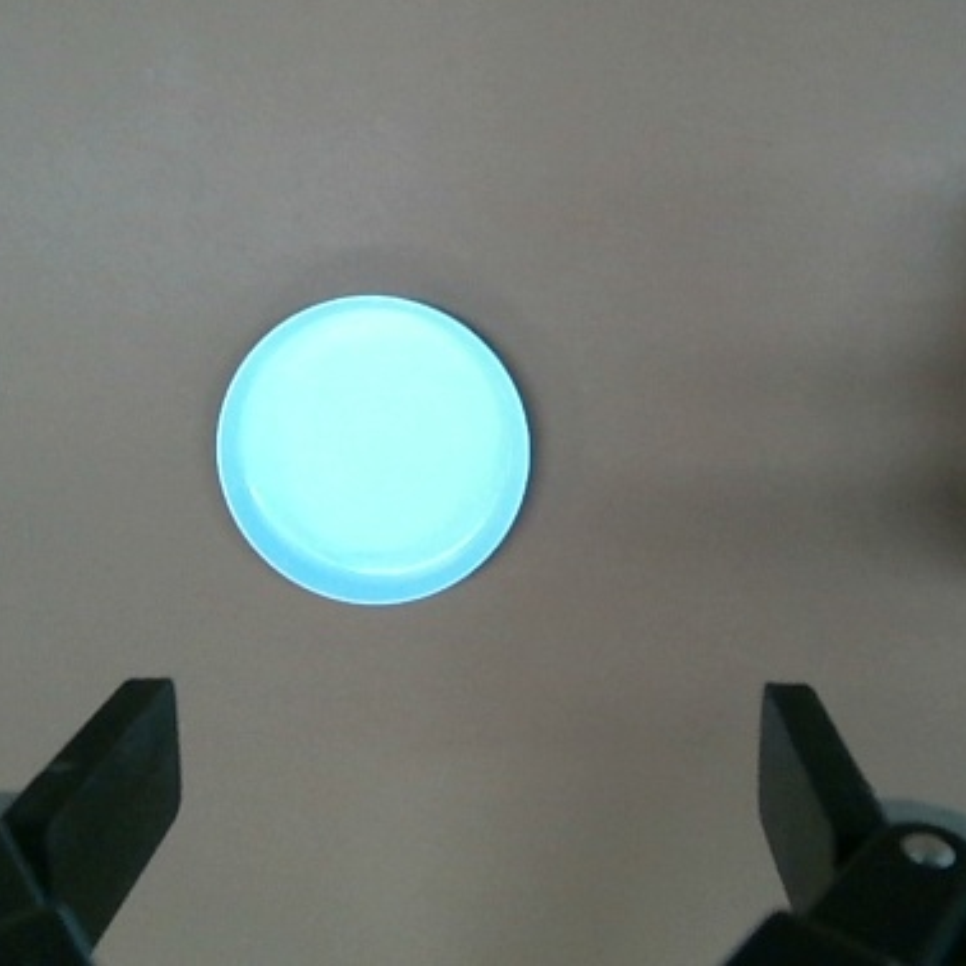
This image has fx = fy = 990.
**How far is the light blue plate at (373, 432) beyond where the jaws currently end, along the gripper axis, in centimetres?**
44 cm

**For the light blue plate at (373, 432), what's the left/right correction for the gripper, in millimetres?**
Left 86 mm

